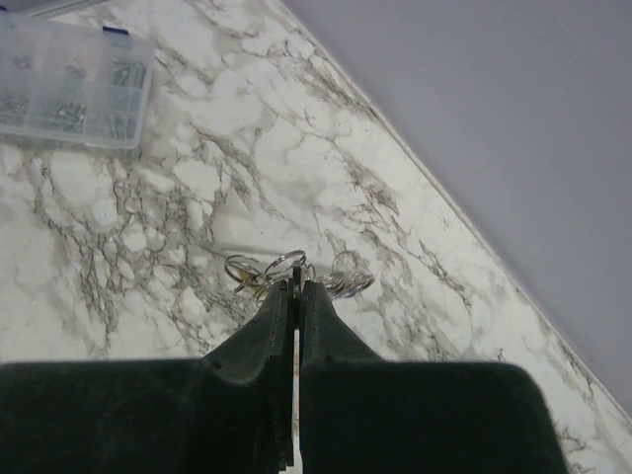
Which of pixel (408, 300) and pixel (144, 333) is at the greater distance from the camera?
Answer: Pixel (408, 300)
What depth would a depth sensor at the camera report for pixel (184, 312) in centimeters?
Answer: 39.0 centimetres
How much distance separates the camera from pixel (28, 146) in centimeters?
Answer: 40.2 centimetres
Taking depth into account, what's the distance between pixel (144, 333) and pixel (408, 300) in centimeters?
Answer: 28.8 centimetres
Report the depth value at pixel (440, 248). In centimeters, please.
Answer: 49.2 centimetres
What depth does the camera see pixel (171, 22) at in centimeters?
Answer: 49.6 centimetres
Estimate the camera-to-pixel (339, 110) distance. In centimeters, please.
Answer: 52.0 centimetres
